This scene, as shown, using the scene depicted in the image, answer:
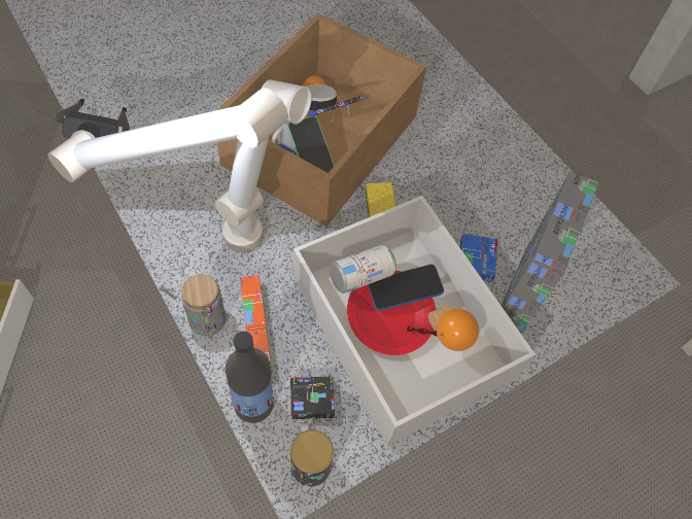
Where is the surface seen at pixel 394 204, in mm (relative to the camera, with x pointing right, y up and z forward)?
(109, 123, 1498)

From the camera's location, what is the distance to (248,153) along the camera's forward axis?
113.4cm

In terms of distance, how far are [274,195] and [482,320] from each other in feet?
1.775

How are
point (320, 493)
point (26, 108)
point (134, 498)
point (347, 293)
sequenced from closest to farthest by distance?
1. point (320, 493)
2. point (347, 293)
3. point (134, 498)
4. point (26, 108)

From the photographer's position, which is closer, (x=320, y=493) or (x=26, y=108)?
(x=320, y=493)

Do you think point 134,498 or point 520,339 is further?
point 134,498

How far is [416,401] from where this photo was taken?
1.300 metres

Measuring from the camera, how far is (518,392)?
203.1cm

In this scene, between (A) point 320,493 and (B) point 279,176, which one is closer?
(A) point 320,493

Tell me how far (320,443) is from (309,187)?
54.1 centimetres

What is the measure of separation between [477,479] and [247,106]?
1.314 meters

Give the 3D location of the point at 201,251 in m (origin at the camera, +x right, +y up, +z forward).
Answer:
(-0.313, 0.017, 1.441)

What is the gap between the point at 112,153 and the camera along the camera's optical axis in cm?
117.8

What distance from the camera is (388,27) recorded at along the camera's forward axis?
6.039ft

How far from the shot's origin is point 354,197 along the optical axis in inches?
60.68

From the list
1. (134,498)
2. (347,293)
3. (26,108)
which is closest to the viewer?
(347,293)

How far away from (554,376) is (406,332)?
0.895 meters

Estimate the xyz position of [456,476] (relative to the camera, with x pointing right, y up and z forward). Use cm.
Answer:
(31.2, -61.0, 189.2)

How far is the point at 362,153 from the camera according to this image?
4.765ft

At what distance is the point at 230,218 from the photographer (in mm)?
1351

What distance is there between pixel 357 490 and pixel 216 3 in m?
1.406

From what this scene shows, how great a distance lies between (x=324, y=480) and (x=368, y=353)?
0.264 meters

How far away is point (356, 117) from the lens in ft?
5.450
